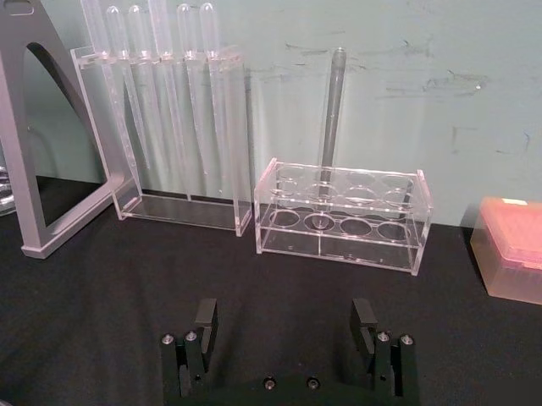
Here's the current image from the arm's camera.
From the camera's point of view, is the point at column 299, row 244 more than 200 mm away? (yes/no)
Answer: Yes.
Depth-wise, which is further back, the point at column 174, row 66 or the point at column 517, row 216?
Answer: The point at column 174, row 66.
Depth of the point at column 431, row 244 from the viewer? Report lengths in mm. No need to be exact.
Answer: ~349 mm.
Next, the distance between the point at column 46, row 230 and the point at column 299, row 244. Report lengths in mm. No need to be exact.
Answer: ~263 mm.
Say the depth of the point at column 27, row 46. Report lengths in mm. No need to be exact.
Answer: ~306 mm.
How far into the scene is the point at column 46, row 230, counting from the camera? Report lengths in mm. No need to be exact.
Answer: ~343 mm.
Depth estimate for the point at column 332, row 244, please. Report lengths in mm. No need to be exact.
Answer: ~349 mm.
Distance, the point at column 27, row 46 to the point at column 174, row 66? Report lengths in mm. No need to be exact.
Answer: ~132 mm.
